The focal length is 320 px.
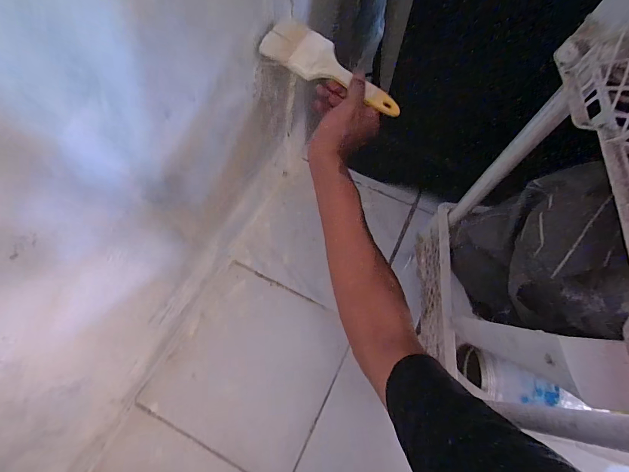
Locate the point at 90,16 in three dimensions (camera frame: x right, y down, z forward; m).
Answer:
(-0.170, -0.166, 0.245)

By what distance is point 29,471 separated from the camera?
40.3 cm

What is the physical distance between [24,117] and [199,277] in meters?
0.392

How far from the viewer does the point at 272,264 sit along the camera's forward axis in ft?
2.129

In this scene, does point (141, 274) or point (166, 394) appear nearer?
point (141, 274)

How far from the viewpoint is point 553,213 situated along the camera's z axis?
29.1cm

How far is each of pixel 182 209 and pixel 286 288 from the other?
0.259 m

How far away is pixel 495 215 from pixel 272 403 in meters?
0.463

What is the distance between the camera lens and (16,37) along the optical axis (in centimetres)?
20.8

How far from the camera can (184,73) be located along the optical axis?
0.354 metres

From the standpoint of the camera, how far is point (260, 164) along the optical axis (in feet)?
2.031

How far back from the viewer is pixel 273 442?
535 millimetres

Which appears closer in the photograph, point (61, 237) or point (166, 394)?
point (61, 237)

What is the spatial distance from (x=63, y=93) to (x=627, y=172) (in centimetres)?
40.1

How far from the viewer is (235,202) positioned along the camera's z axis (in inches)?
23.10

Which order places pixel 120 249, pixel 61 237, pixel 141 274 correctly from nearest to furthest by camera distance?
pixel 61 237 < pixel 120 249 < pixel 141 274

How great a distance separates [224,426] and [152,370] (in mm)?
156

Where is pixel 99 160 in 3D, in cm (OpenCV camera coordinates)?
(-20.2, -7.1, 30.4)

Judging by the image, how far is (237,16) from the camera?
0.391 metres

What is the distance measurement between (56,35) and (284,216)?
18.98 inches

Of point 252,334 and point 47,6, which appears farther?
point 252,334

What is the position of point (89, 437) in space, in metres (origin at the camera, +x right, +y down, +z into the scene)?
(-0.340, 0.305, 0.490)

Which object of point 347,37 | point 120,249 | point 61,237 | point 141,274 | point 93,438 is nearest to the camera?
point 61,237
